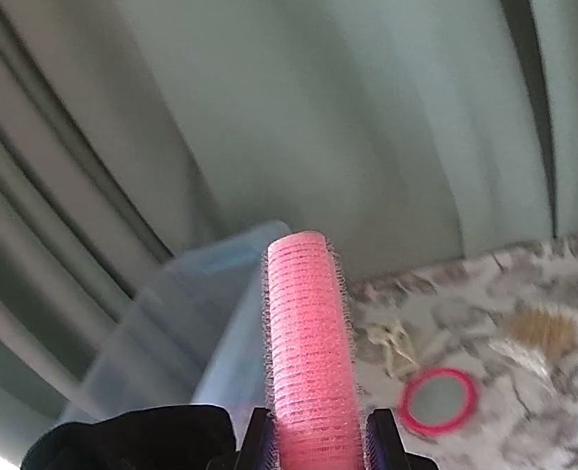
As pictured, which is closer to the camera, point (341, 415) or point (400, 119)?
point (341, 415)

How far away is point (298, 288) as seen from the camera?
0.132m

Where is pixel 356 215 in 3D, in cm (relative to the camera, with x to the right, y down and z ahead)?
(7.5, -2.2, 47.5)

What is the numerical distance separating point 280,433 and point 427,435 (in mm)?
283

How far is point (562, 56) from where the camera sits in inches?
11.40

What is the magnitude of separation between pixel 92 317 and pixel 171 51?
0.321 meters

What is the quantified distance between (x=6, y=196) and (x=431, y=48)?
1.524ft

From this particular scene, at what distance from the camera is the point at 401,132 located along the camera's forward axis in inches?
16.15

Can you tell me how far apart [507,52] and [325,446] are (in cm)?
33.8

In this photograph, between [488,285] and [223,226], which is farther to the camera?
[223,226]

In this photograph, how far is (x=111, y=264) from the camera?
0.532 metres

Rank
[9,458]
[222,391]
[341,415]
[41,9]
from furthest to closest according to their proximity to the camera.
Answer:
[41,9], [9,458], [222,391], [341,415]

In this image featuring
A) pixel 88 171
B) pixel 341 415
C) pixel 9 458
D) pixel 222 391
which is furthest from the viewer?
pixel 88 171

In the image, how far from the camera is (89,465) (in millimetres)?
125

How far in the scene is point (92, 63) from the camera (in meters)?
0.422

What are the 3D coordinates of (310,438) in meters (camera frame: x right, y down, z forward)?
(0.005, 0.052, 0.101)

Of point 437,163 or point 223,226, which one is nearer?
point 437,163

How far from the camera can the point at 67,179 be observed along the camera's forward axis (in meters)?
0.475

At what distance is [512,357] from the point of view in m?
0.335

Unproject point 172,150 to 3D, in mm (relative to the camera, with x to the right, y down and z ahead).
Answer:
(-135, -101, 482)

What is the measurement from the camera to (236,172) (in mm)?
478

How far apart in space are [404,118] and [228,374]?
28.5 centimetres

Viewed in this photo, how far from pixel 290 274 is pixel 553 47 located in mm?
321
